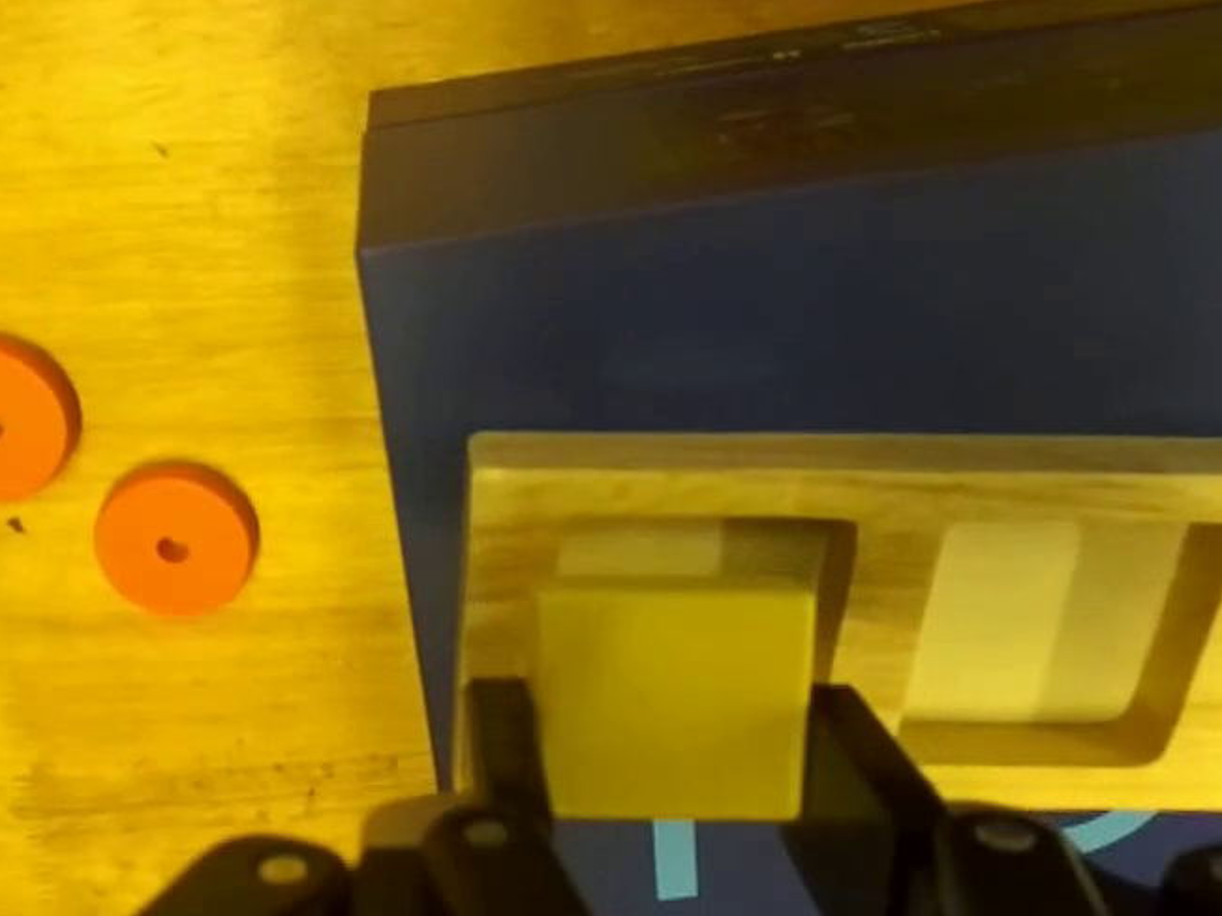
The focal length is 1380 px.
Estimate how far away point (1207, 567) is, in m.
0.19
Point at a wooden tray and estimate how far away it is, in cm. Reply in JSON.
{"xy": [714, 460], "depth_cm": 17.7}
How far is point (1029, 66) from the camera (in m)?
0.22
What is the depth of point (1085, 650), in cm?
19.8
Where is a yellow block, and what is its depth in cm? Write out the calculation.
Pixel: (676, 699)
Edges: (533, 698), (806, 700)
Apparent size = sqrt((806 - 533)^2 + (700 - 698)^2) = 273 px
Real size: about 3.1 cm
Distance = focal length * real size / apparent size = 1380 * 3.1 / 273 = 15.7 cm
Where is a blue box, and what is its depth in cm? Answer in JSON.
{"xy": [901, 306], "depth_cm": 17.7}
